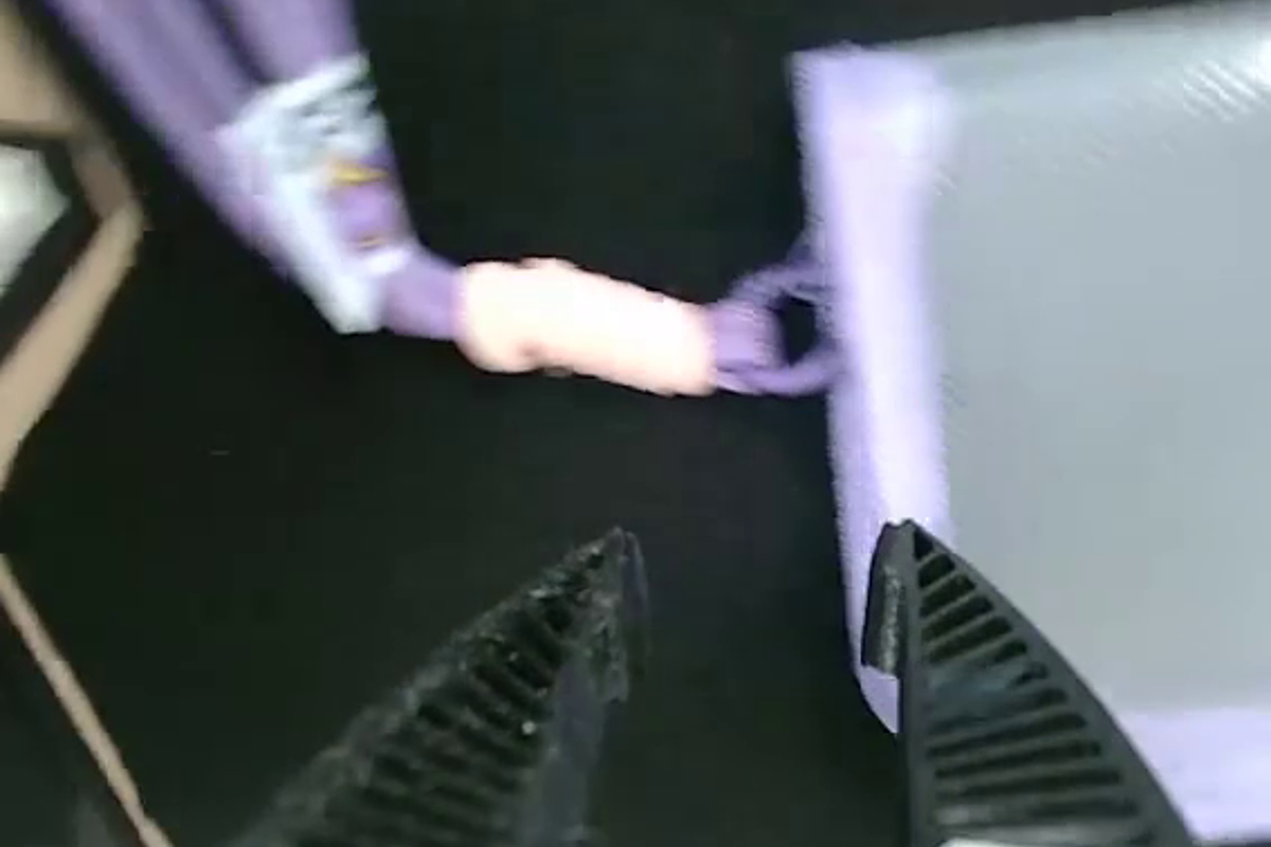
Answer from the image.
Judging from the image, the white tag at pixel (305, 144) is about 4 cm long.
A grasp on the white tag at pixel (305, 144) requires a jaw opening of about 2 cm.
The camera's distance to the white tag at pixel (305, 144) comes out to 16 cm.
